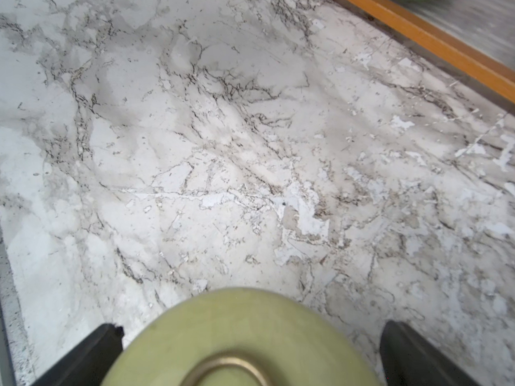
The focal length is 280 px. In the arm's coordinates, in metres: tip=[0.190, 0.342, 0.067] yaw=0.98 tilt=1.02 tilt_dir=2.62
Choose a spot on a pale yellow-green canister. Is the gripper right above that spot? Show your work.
Pale yellow-green canister: at (245, 361)
Where the gripper would land: (246, 341)
Error right in the image ≈ 0.004 m
Error up in the image ≈ -0.006 m
Image right, in the arm's axes = (cos(yaw), sin(yaw)) = (cos(0.98), sin(0.98)) = (0.557, 0.830)
Image up, in the arm's axes = (-sin(yaw), cos(yaw)) = (-0.830, 0.557)
Move = error right × image right + error up × image up = 0.004 × (0.557, 0.830) + (-0.006) × (-0.830, 0.557) = (0.007, 0.000) m
Target = tip + move = (0.190, 0.342) + (0.007, 0.000) = (0.197, 0.342) m
Distance to move = √(0.007² + 0.000²) = 0.007 m
Lined up (within 0.02 m)? 0.007 < 0.02, so yes
